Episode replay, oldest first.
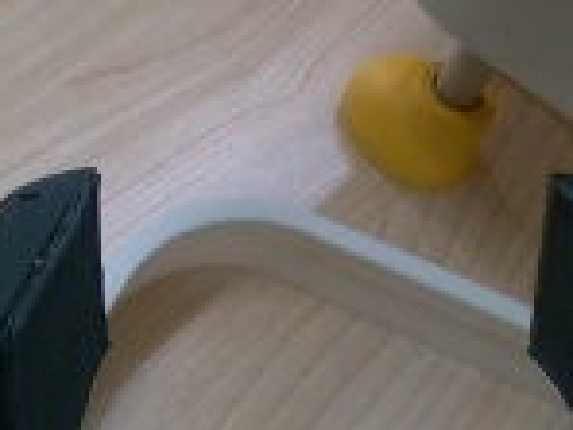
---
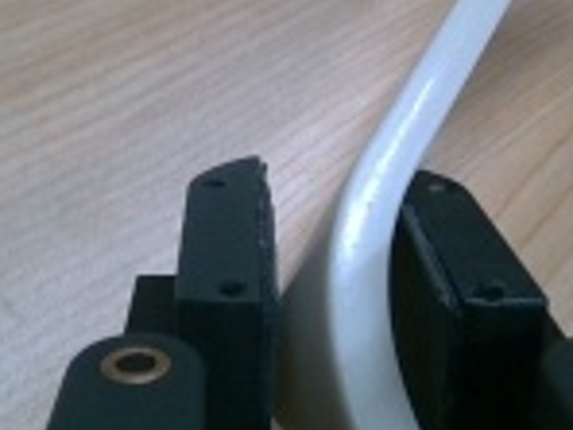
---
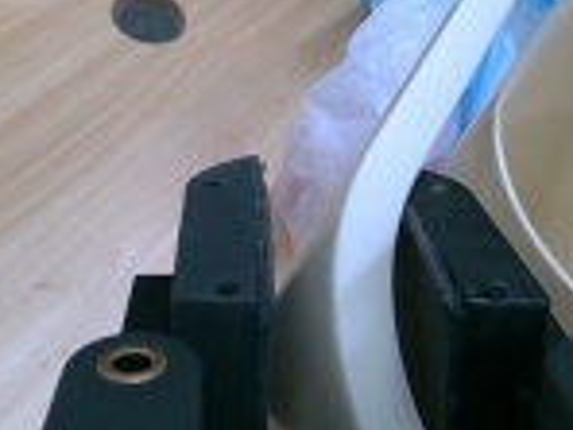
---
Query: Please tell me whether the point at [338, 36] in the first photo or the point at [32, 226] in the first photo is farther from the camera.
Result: Checking the point at [338, 36] in the first photo against the point at [32, 226] in the first photo, the farther from the camera turns out to be the point at [338, 36] in the first photo.
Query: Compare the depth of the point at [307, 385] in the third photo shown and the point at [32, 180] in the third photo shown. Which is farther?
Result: From the camera's viewpoint, the farther of the point at [307, 385] in the third photo shown and the point at [32, 180] in the third photo shown is the point at [32, 180] in the third photo shown.
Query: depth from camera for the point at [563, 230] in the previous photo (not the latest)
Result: The distance from the camera to the point at [563, 230] in the previous photo (not the latest) is 17.4 centimeters.
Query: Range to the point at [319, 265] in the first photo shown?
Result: Along the camera's viewing axis, the point at [319, 265] in the first photo shown is 21.3 centimeters out.
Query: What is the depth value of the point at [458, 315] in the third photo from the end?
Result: The camera sees the point at [458, 315] in the third photo from the end at a depth of 20.5 centimeters.
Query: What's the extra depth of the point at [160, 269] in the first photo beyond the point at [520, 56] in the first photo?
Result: Taking the point at [520, 56] in the first photo as the reference, the point at [160, 269] in the first photo is farther away by 3.1 centimeters.
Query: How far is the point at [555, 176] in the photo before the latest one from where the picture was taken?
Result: The distance between the lens and the point at [555, 176] in the photo before the latest one is 17.9 centimeters.
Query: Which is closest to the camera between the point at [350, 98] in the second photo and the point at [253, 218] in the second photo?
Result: Comparing the point at [350, 98] in the second photo with the point at [253, 218] in the second photo, the nearer to the camera is the point at [253, 218] in the second photo.
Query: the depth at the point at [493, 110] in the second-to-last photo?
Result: The point at [493, 110] in the second-to-last photo is at a depth of 18.2 centimeters.
